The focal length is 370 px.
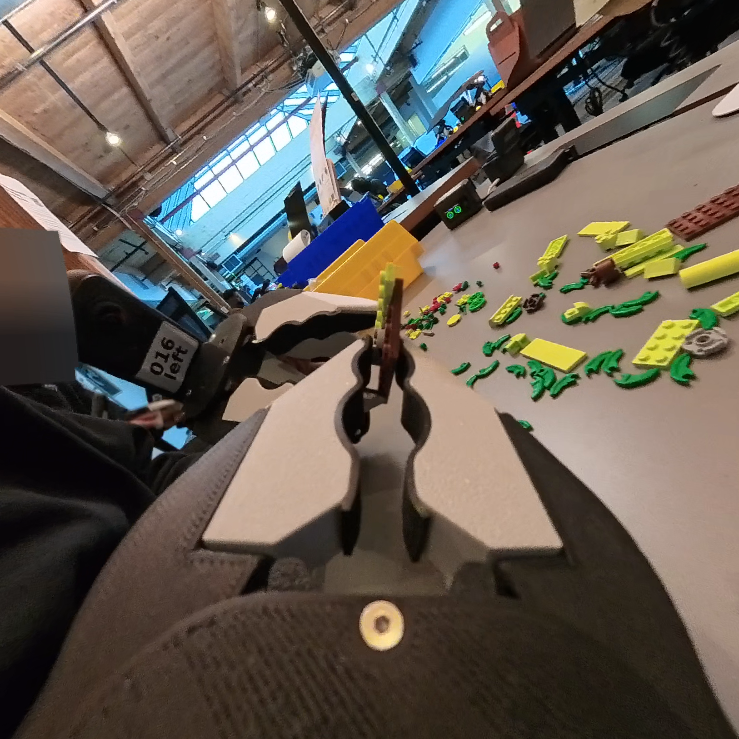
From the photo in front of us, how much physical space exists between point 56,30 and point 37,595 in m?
4.837

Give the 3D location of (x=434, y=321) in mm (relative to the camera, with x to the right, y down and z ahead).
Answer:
(74, -56, 418)

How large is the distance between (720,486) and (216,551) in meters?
0.159

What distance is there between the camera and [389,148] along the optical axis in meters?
1.647

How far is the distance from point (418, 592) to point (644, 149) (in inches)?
19.14

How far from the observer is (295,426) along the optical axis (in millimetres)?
90

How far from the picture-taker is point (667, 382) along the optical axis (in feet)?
0.539

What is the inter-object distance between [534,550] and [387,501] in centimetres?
18.7

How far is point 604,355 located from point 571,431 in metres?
0.052

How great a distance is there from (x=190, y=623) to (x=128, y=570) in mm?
18

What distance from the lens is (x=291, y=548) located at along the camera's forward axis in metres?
0.065

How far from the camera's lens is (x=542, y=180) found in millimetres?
535

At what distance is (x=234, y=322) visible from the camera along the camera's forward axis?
0.239m

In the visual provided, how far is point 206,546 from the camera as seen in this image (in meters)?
0.065

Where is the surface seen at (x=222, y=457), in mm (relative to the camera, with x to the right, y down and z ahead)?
(-32, 19, 82)

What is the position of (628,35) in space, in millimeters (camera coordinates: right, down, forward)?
(1093, -1415, 1513)

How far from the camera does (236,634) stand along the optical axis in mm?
49

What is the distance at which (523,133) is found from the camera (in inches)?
106.99
